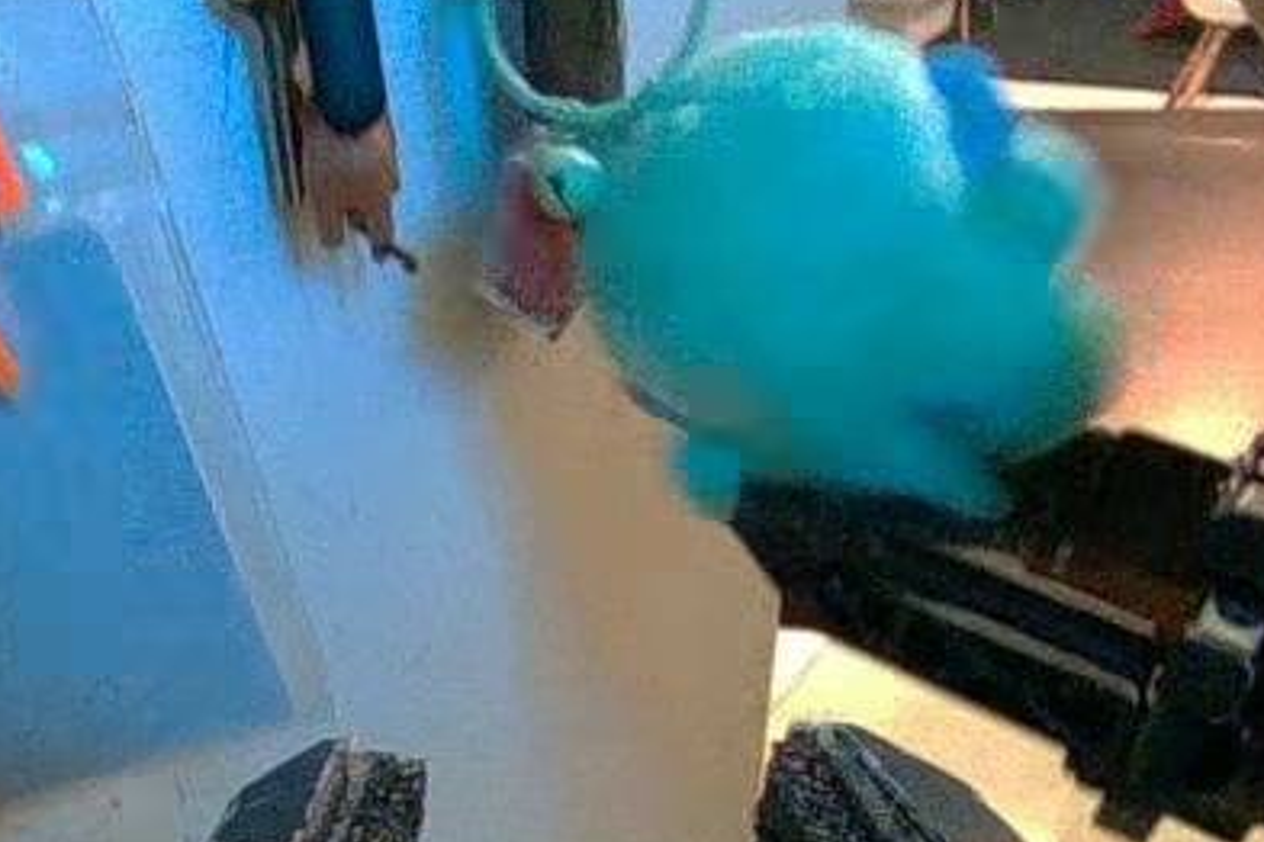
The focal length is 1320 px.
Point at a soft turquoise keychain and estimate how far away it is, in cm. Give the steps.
Position in the image: (834, 236)
Edges: (582, 269), (988, 67)
Apparent span = √((988 − 582)² + (269 − 67)²) = 453 px
Real span ≈ 7.0 cm
Depth = focal length × real span ÷ apparent span = 1320 × 7.0 ÷ 453 = 20.4 cm
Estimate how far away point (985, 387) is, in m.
0.208
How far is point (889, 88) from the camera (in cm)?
19.8
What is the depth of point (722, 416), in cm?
22.3
